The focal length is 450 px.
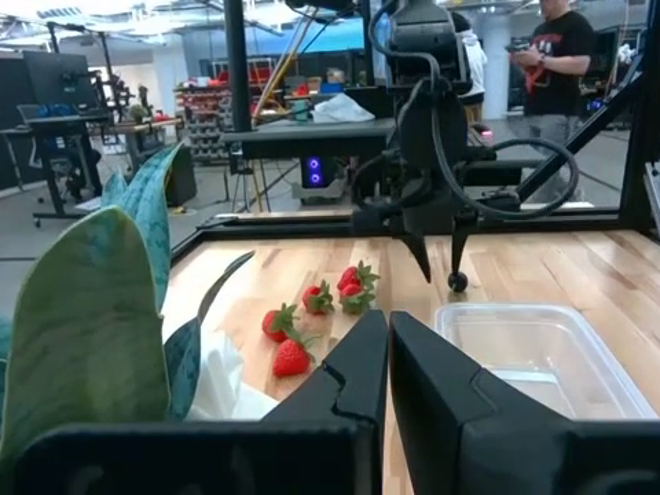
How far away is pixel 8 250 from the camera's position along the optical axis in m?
3.259

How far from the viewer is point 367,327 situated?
3.65 inches

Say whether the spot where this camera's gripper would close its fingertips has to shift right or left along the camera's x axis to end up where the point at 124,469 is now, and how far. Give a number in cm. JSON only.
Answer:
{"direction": "left", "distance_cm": 3.1}

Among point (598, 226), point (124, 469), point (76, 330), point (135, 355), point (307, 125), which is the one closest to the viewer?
point (124, 469)

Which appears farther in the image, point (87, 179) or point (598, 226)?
point (87, 179)

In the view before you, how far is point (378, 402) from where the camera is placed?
0.208 feet

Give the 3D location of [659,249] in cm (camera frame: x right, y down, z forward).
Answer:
(48.9, 0.3, 63.7)

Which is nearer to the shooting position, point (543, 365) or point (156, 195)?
point (156, 195)

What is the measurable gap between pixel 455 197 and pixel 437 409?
38.0 cm

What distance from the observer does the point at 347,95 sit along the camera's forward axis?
1353mm

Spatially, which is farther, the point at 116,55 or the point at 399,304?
the point at 116,55

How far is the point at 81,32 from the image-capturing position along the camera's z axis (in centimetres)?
462.7

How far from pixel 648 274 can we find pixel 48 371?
668 millimetres

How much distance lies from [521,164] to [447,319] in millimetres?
741

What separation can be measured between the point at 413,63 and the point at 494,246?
1.215 feet

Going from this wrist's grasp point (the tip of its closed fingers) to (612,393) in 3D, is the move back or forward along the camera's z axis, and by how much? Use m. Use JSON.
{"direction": "forward", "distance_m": 0.200}

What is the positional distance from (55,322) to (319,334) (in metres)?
0.400

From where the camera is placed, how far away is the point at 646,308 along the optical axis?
488mm

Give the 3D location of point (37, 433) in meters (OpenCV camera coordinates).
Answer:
(-0.079, 0.050, 0.121)

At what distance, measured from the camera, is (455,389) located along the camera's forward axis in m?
0.065

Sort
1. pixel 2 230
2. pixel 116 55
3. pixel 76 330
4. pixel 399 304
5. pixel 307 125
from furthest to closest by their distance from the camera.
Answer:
pixel 116 55 → pixel 2 230 → pixel 307 125 → pixel 399 304 → pixel 76 330

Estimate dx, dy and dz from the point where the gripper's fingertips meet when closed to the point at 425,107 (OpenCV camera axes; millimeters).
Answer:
(69, -141, 275)

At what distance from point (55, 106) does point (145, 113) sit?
2.820ft

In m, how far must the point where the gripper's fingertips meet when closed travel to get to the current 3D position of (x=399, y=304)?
0.440

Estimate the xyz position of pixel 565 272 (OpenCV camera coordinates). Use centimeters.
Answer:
(31.9, 3.5, 58.8)

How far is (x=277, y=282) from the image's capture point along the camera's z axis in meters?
0.622

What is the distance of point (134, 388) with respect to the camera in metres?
0.147
